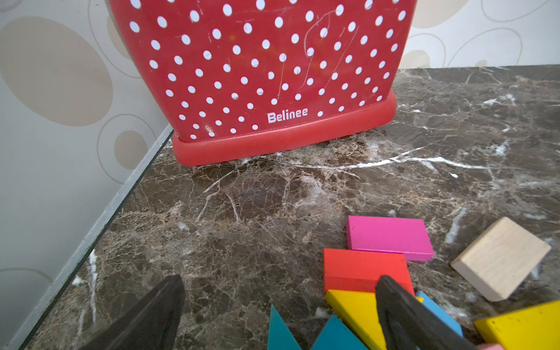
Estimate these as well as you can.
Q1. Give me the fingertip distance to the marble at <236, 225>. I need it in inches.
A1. ~4.3 in

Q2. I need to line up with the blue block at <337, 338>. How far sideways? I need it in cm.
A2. right by 3.8 cm

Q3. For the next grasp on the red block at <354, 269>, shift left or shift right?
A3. right

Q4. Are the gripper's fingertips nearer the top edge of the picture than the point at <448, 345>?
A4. yes

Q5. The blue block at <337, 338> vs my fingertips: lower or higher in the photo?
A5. lower

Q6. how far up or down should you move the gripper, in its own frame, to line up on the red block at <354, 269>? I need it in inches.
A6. down by 1.4 in

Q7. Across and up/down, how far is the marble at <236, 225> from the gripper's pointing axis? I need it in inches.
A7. left by 1.6 in; down by 1.7 in

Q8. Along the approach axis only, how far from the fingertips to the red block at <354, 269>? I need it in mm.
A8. ~38 mm

